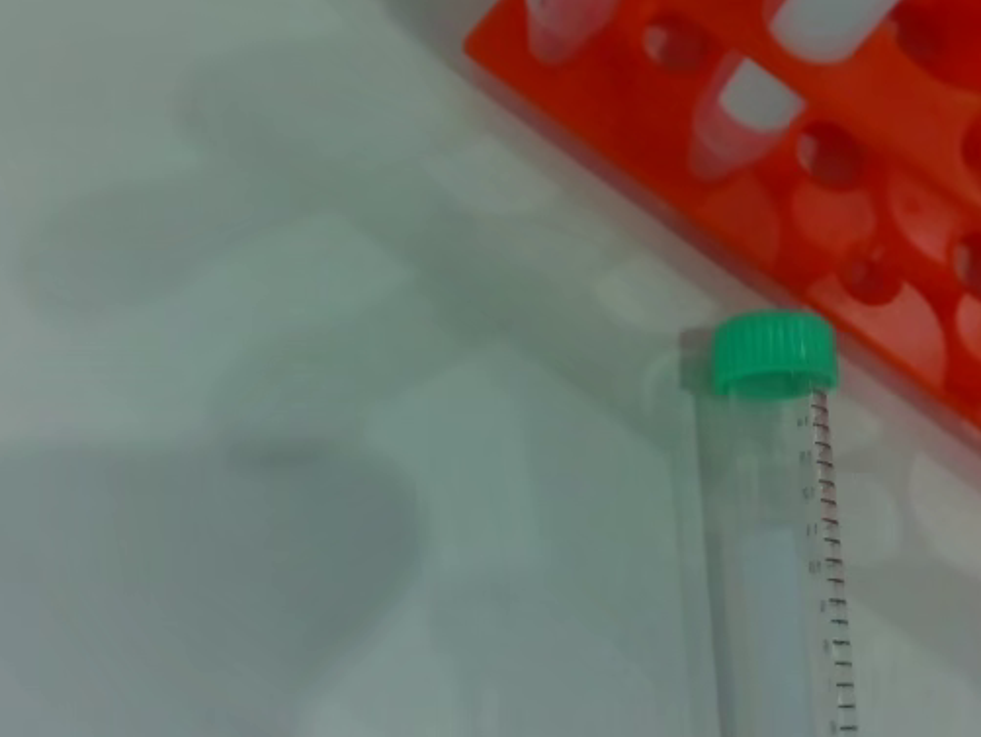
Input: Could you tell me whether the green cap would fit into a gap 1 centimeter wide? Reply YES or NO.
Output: NO
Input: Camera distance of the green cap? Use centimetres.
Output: 19.8
